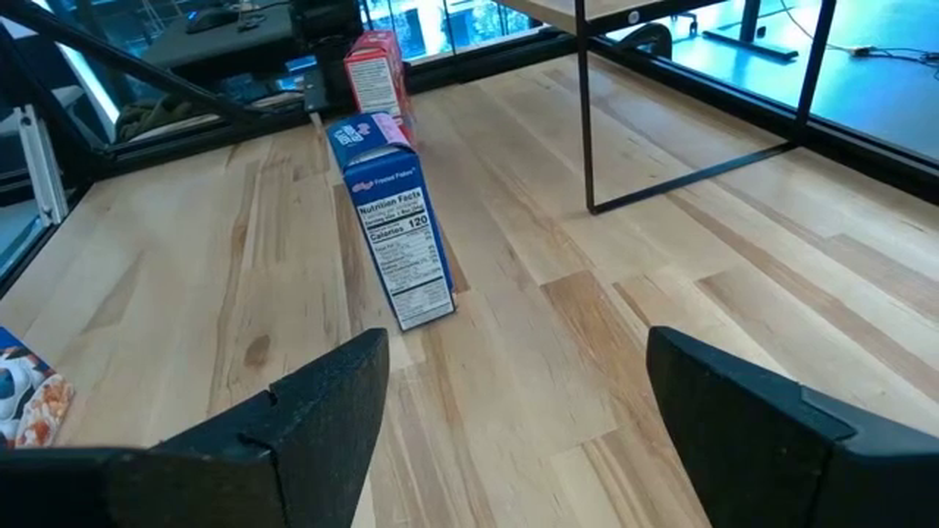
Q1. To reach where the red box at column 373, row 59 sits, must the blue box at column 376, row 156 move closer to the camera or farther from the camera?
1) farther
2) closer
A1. 1) farther

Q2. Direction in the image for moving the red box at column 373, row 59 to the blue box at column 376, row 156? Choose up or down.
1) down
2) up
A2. 1) down

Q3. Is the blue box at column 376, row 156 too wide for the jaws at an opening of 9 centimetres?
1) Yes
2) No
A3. 2) No

